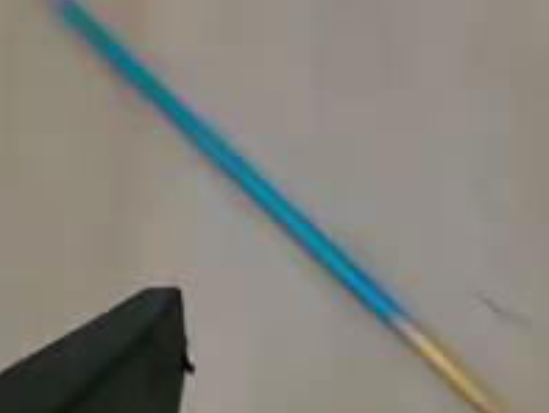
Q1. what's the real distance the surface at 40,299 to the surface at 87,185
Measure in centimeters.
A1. 3 centimetres.

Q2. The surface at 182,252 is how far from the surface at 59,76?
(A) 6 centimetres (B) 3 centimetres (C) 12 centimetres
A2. A

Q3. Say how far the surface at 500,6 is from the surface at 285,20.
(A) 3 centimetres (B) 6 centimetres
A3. B

